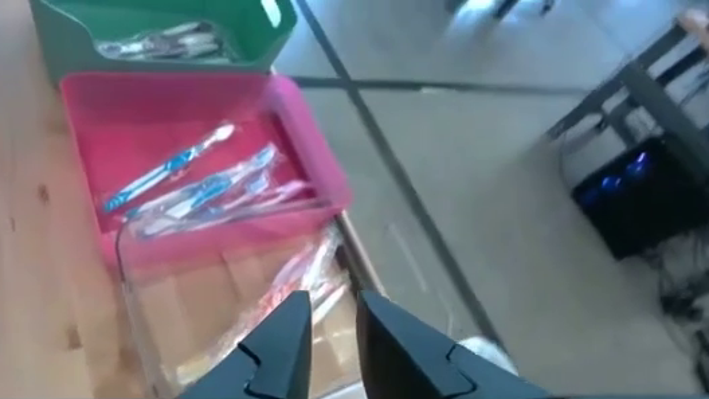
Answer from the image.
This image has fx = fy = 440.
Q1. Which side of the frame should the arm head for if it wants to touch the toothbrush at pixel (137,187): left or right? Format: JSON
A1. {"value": "left"}

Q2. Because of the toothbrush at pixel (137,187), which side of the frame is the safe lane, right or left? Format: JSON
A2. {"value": "right"}

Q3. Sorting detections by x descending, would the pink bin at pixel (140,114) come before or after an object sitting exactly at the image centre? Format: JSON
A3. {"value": "after"}

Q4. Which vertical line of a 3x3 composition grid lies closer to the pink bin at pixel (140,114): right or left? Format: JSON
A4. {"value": "left"}

